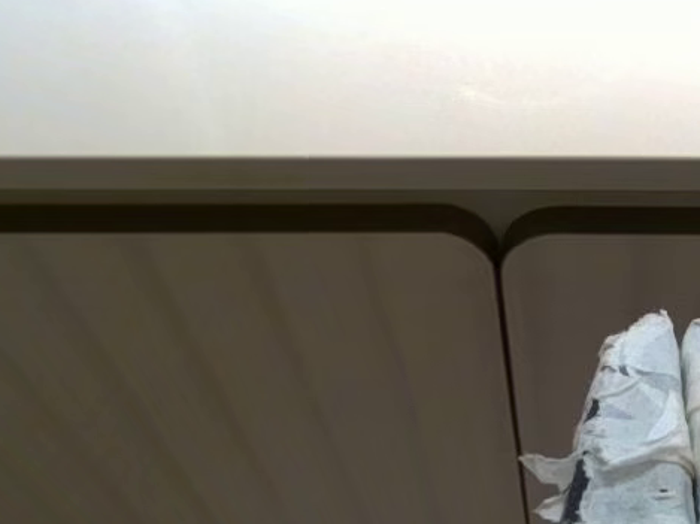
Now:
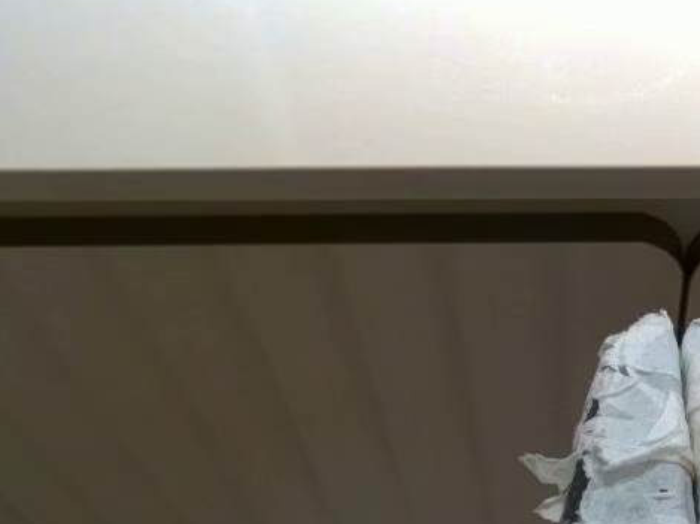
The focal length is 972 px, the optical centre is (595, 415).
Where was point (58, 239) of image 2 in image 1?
out of view
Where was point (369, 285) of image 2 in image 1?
[190, 277]
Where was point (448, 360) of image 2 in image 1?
[284, 352]
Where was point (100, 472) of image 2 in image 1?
out of view
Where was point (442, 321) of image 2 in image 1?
[269, 313]
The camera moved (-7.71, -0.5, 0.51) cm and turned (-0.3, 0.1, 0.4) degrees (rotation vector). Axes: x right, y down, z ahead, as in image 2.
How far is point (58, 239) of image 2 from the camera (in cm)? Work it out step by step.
Match in image 1: out of view, so can't triangulate
Depth ≈ 37.9 cm
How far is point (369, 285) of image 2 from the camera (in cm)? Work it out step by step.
Match in image 1: (190, 277)
Lens distortion: small
With the camera's turn undone = (190, 277) rotated by (0.3, -0.1, -0.4) degrees = (187, 275)
Shift in x = 187 − 369 = -182 px
Pixels from centre = 187 − 595 = -408 px
Depth = (focal length × move right − pixels from centre × move ahead) ÷ shift = (972 × (-7.71) − (-408) × 0.51) ÷ (-182) = (-7494.12 − (-208.08)) ÷ (-182) = -7286.04 ÷ (-182) = 40.0 cm
